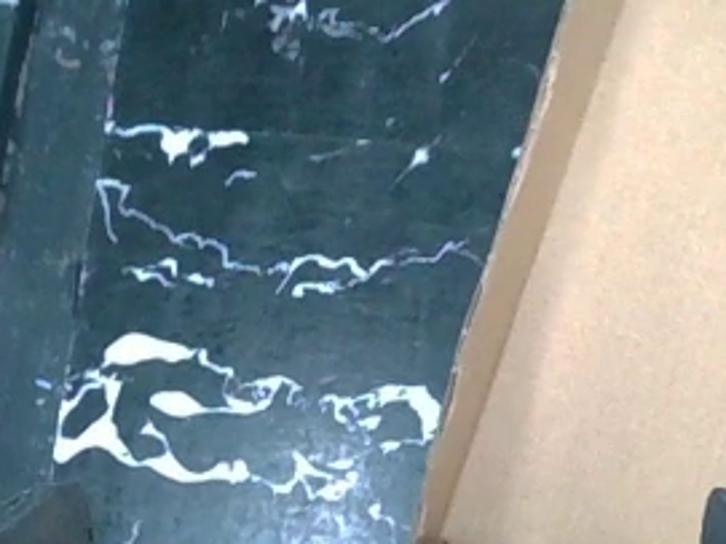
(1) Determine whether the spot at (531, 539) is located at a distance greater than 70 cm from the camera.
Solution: no
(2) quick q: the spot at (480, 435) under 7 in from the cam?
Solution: no
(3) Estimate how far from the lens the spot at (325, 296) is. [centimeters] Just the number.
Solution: 33.7
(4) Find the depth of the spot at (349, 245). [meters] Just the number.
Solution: 0.340
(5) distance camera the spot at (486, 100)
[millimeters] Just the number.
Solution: 342
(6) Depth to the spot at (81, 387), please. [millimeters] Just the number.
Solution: 345
